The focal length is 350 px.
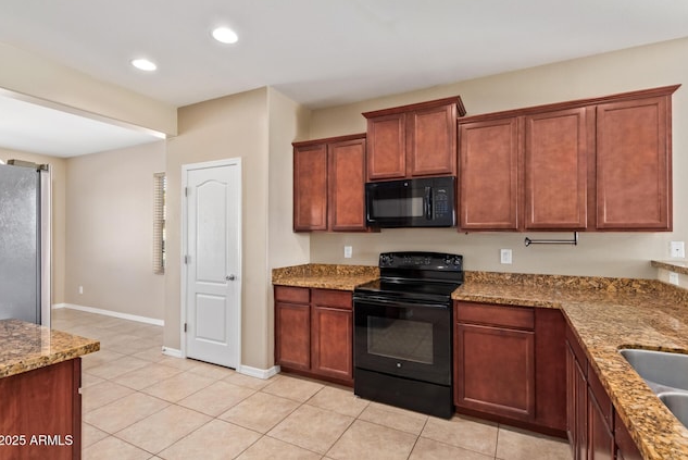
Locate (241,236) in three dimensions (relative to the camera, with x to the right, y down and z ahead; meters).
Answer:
(-0.98, 0.06, 3.38)

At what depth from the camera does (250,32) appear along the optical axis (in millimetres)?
2370

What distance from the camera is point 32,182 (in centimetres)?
178

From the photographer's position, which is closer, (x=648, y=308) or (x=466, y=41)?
(x=648, y=308)

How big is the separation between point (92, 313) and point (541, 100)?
6973 millimetres

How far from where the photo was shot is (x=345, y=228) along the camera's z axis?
3342 mm

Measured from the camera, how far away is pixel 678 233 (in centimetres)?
243

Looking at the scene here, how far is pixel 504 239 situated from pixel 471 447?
5.16 ft

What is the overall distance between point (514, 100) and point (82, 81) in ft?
11.9

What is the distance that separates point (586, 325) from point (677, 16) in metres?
2.07

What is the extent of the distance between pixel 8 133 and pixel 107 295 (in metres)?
2.66

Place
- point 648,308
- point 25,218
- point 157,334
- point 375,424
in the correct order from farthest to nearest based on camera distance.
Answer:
point 157,334 > point 375,424 > point 648,308 > point 25,218

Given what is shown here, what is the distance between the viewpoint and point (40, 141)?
5192mm

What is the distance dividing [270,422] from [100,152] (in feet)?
18.1

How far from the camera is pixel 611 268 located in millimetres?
2608

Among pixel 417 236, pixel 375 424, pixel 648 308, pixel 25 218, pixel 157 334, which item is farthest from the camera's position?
pixel 157 334

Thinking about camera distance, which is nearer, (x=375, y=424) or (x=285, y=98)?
(x=375, y=424)

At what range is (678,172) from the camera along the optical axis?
2.44 m

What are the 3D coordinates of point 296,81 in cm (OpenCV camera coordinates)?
(-43, -133, 315)

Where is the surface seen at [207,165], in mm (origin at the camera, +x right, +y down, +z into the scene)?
(-1393, -652, 3580)

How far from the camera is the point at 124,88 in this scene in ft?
10.7

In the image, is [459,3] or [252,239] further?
[252,239]

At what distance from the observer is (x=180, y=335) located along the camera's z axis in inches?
148
